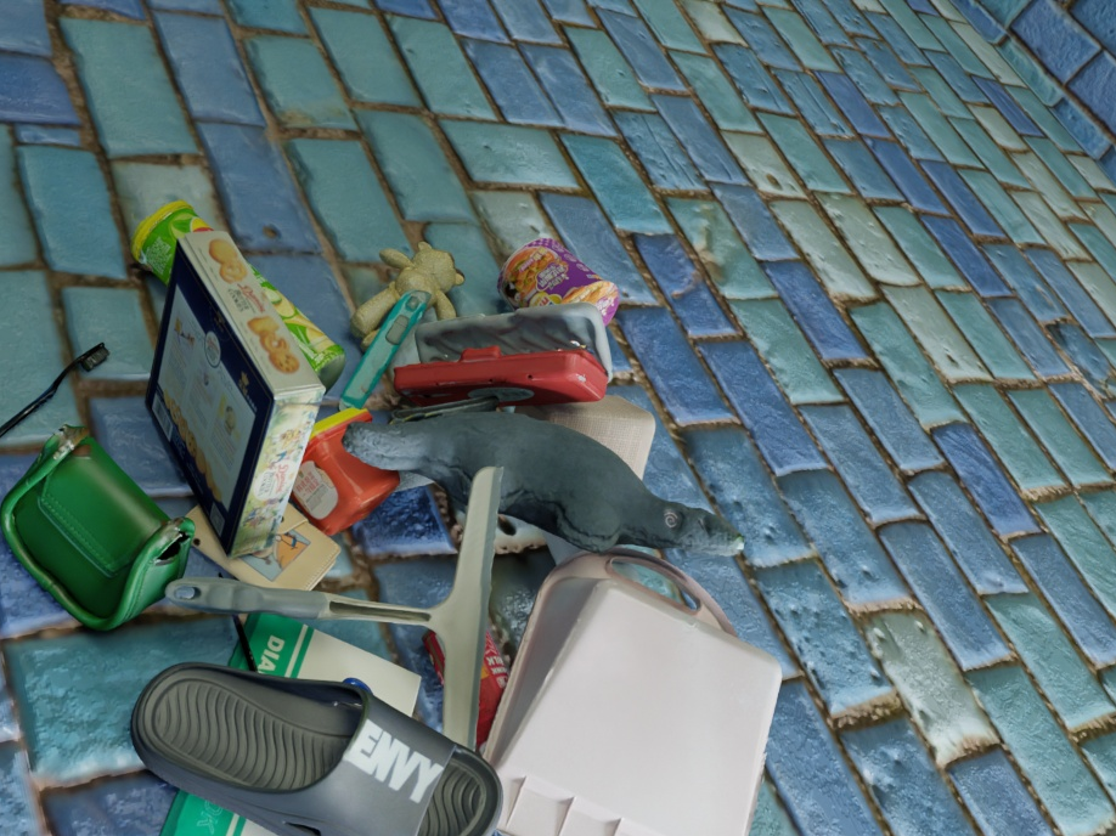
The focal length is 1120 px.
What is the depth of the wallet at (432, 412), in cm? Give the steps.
Edges: (389, 423), (499, 398)
Real size across the line of sight ≈ 10.1 cm
Apparent size = √((499 - 389)² + (423 - 398)²) = 113 px
Distance from the camera = focal length × real size / apparent size = 1120 × 10.1 / 113 = 100.1 cm
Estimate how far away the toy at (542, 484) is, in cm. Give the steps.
Edges: (347, 428), (743, 550)
Real size across the line of sight ≈ 35.5 cm
Apparent size = √((743 - 347)² + (550 - 428)²) = 414 px
Distance from the camera = focal length × real size / apparent size = 1120 × 35.5 / 414 = 96.0 cm
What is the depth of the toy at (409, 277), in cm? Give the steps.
Edges: (352, 315), (464, 277)
Real size across the line of sight ≈ 12.1 cm
Apparent size = √((464 - 352)² + (315 - 277)²) = 118 px
Distance from the camera = focal length × real size / apparent size = 1120 × 12.1 / 118 = 114.8 cm
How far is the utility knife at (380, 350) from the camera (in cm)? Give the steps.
Edges: (421, 290), (343, 410)
Real size across the line of sight ≈ 13.8 cm
Apparent size = √((421 - 343)² + (410 - 290)²) = 143 px
Distance from the camera = focal length × real size / apparent size = 1120 × 13.8 / 143 = 108.1 cm
